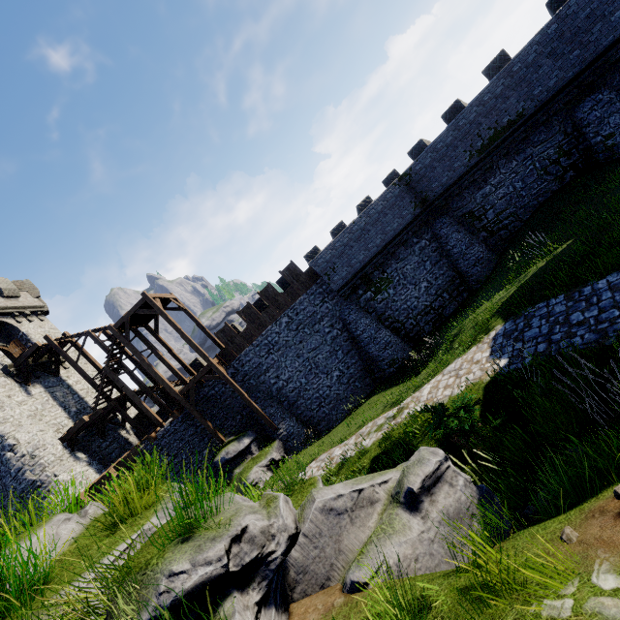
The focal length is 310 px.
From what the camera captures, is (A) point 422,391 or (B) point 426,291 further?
(B) point 426,291

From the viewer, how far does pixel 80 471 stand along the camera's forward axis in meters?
18.1

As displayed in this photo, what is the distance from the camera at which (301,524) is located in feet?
12.7

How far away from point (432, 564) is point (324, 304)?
17513 millimetres

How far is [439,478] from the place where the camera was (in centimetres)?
402

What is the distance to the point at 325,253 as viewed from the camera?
66.1ft

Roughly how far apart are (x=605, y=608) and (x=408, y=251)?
66.5 ft

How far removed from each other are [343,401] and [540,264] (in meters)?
13.7

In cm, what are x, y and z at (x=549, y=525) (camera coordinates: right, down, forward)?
(233, 210, 302)

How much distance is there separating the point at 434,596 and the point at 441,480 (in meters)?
1.56

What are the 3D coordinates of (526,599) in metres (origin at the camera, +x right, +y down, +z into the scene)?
(1.44, 1.92, 2.06)

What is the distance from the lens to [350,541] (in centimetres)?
391

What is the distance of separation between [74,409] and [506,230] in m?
31.1

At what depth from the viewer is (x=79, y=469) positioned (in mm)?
18156

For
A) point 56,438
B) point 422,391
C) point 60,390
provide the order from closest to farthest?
point 422,391 < point 56,438 < point 60,390

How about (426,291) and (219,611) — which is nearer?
(219,611)

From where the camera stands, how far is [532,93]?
1504 cm

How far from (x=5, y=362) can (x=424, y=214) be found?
28.8 meters

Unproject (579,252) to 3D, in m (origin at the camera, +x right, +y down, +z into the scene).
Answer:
(8.79, -1.88, 10.10)

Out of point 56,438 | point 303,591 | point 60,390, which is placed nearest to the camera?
point 303,591

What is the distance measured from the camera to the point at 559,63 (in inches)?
556

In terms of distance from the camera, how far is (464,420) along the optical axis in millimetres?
6660
